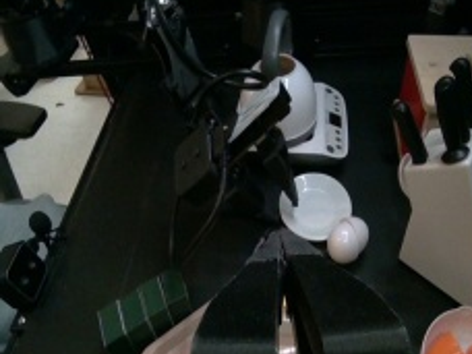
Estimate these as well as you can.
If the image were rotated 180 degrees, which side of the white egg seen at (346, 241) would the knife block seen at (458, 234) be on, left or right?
left
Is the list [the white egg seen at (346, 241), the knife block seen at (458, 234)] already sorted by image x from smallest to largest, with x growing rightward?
yes
